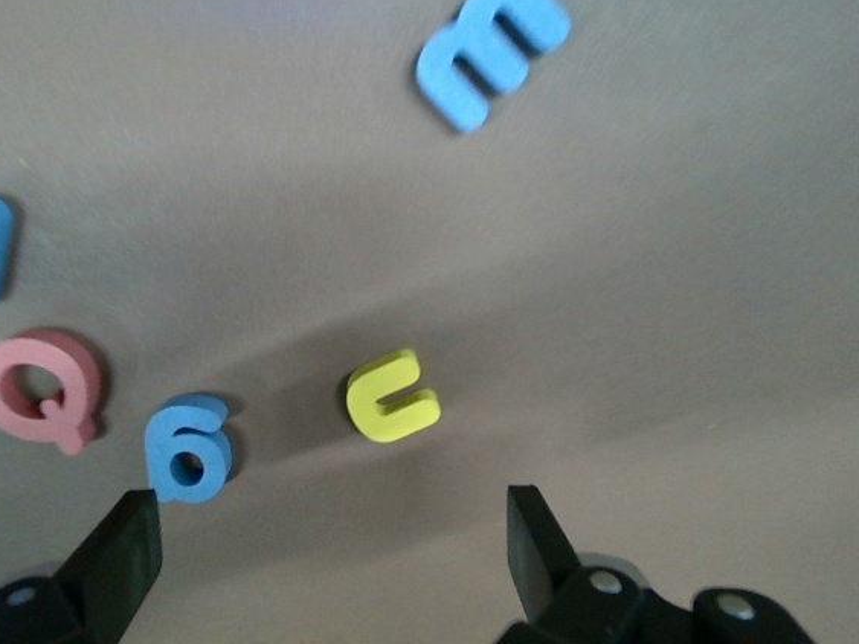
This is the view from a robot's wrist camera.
Side to side, the width of the small yellow letter at (368, 406) is about 2.2 centimeters.
The small yellow letter at (368, 406) has a depth from the camera of 17.1 centimeters.
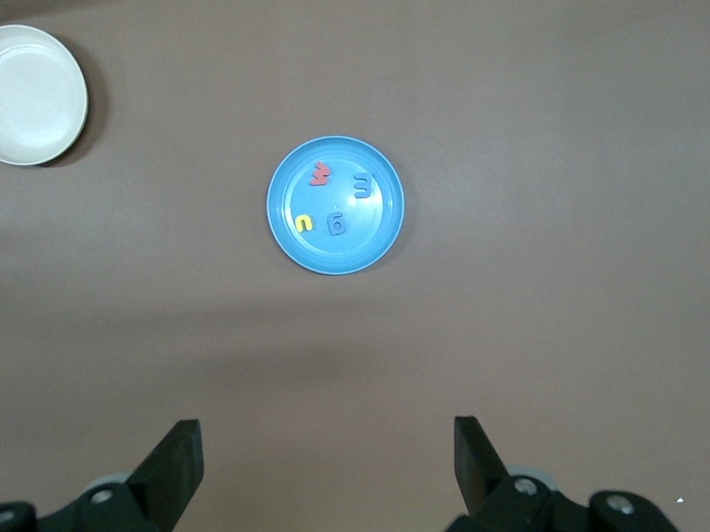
Side to side, the width of the blue plate at (333, 251) is about 20.0 centimeters.
The cream-white plate at (38, 94) has a depth from the camera of 63.9 centimeters.
